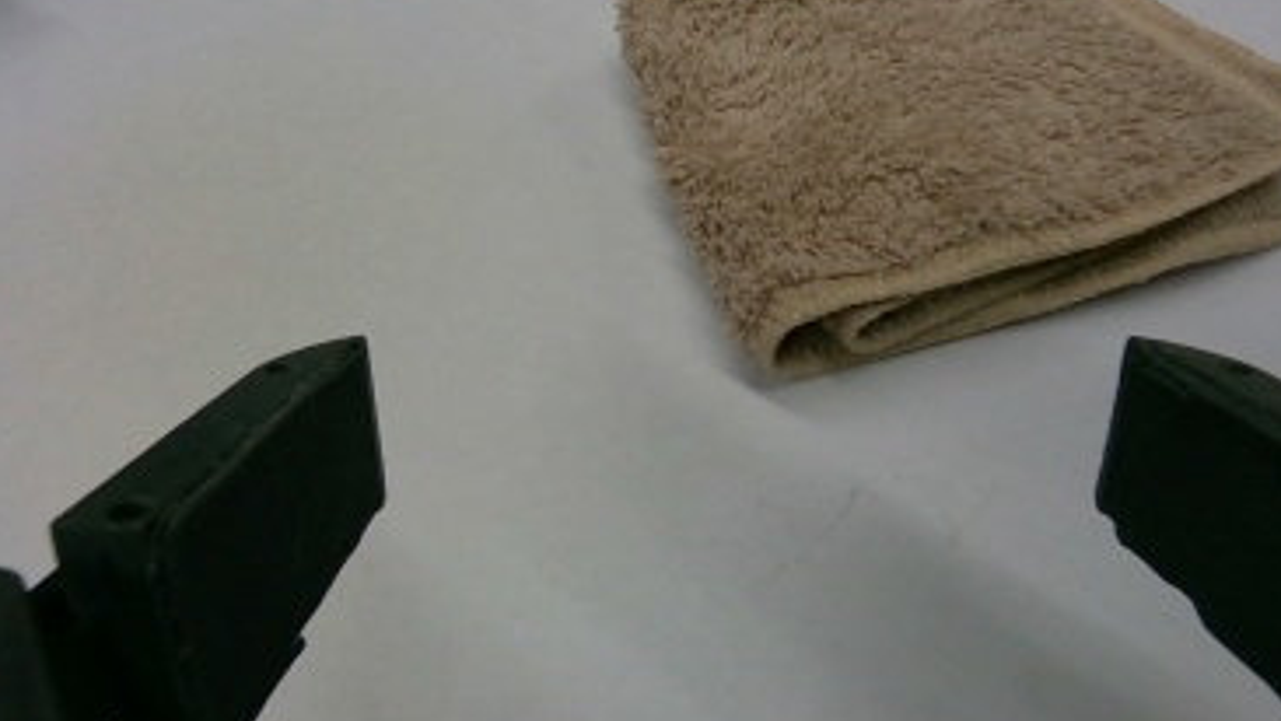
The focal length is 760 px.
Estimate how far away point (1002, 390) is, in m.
0.151
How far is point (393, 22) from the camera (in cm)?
26.6
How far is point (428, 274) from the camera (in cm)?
19.2
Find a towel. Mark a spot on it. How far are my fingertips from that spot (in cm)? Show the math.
Where the fingertips would meet: at (727, 355), depth ≈ 11.2 cm
Towel: at (957, 117), depth ≈ 17.1 cm
Forward = object depth - fingertip depth = 17.1 - 11.2 = 5.9 cm
Right of the fingertips ≈ 5.7 cm
Down from the fingertips ≈ -5.0 cm
Distance = sqrt(forward^2 + right^2 + down^2) = sqrt(5.9^2 + 5.7^2 + (-5.0)^2) = 9.6 cm
